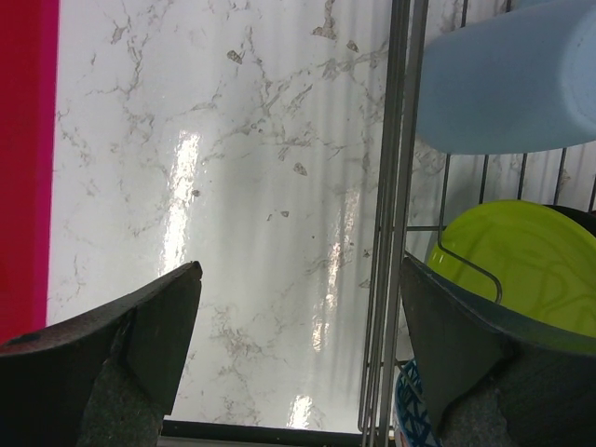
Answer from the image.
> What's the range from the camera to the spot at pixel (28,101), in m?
Roughly 0.227 meters.
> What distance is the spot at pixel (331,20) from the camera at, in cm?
Roughly 24.1 centimeters.
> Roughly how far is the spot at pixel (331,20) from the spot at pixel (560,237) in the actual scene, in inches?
Roughly 7.5 inches.
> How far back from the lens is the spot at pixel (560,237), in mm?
Roughly 190 millimeters.
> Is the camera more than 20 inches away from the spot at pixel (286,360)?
No.
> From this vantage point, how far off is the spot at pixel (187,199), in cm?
Roughly 25.5 centimeters.
